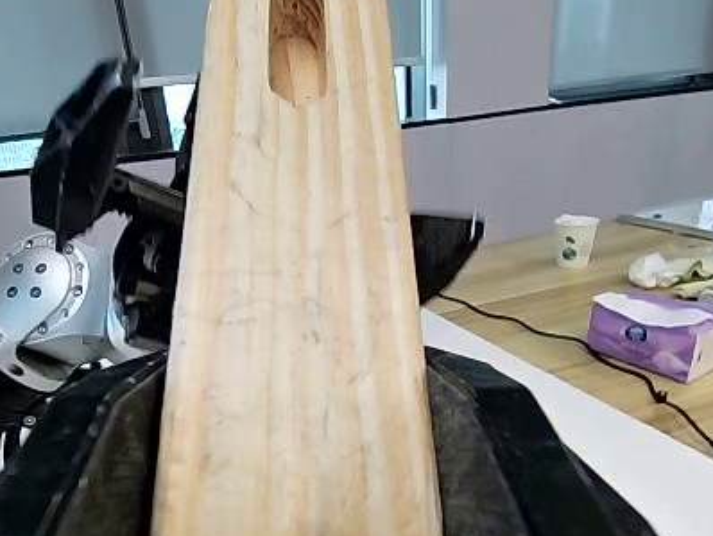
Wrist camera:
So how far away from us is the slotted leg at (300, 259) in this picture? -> Somewhere near 9.0 cm.
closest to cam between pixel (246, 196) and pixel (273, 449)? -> Pixel (273, 449), it seems.
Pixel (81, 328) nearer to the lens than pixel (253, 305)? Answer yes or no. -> No.
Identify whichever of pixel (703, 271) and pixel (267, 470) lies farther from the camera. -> I think pixel (703, 271).
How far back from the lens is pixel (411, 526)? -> Somewhere near 6.8 cm.
